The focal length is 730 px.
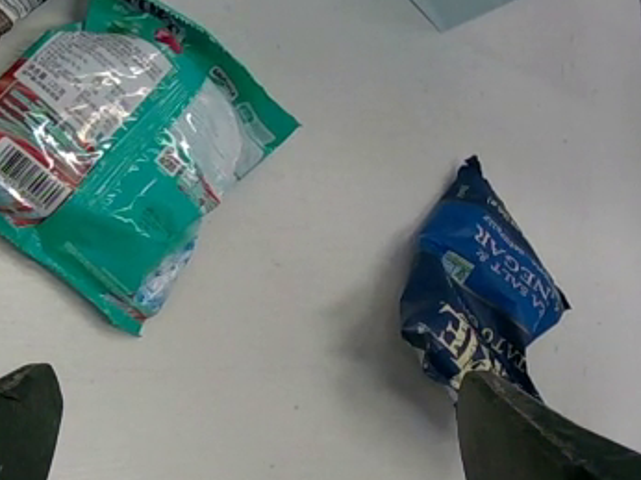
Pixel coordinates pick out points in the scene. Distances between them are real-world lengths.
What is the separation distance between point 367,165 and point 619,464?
418 mm

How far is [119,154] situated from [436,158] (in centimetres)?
28.3

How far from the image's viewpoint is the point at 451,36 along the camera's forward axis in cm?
59.2

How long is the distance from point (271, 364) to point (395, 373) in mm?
109

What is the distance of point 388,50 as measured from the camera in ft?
1.758

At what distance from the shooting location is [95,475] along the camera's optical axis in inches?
13.29

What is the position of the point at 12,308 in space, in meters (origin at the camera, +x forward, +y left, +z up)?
(0.323, 0.141, -0.031)

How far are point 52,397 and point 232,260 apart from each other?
0.891 feet

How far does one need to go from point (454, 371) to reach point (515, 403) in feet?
1.079

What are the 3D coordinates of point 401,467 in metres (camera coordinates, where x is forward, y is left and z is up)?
(0.485, -0.055, -0.155)

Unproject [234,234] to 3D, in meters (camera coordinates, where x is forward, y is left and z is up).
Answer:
(0.417, 0.049, 0.003)

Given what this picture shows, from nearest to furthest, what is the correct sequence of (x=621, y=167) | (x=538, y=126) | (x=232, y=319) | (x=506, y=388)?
(x=506, y=388) < (x=232, y=319) < (x=538, y=126) < (x=621, y=167)

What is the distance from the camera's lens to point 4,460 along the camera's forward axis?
11.7 cm

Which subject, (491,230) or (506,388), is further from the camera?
(491,230)

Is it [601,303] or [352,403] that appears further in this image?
[601,303]

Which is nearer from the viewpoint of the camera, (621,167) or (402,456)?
(402,456)

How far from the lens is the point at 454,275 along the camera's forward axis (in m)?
0.499

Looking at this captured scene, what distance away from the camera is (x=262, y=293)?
1.392ft

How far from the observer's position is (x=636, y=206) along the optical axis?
78.4 centimetres

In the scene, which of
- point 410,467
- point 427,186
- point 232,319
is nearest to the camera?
point 232,319

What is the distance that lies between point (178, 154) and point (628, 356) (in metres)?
0.552

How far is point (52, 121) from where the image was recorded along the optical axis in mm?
325

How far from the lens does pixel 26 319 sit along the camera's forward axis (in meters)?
0.327
